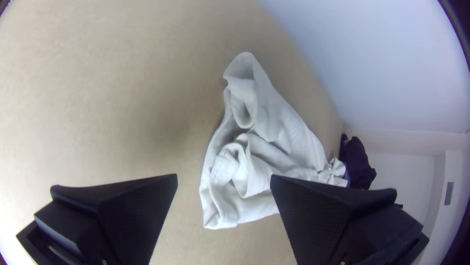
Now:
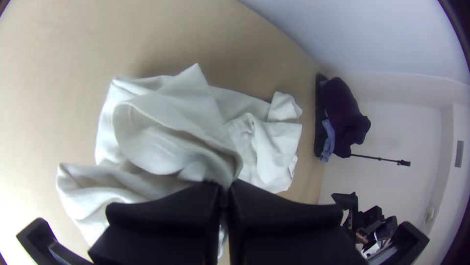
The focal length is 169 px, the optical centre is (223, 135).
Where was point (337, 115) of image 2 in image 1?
[354, 167]
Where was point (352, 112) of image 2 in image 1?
[364, 166]
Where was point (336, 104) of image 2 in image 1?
[354, 159]
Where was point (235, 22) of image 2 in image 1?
[317, 97]
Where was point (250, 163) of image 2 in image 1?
hidden
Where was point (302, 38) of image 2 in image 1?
[335, 102]
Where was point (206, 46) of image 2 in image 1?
[308, 117]
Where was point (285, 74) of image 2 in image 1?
[330, 137]
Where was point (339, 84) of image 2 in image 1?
[357, 143]
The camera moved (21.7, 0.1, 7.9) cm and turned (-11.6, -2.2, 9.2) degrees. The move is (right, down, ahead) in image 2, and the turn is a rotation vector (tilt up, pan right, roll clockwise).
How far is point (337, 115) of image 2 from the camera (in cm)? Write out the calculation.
Match in image 1: (354, 167)
Lens distortion: too large to triangulate
Depth by eye ≈ 47.4 cm
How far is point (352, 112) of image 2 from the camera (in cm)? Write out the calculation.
Match in image 1: (364, 166)
Lens distortion: too large to triangulate
Depth by eye ≈ 46.9 cm
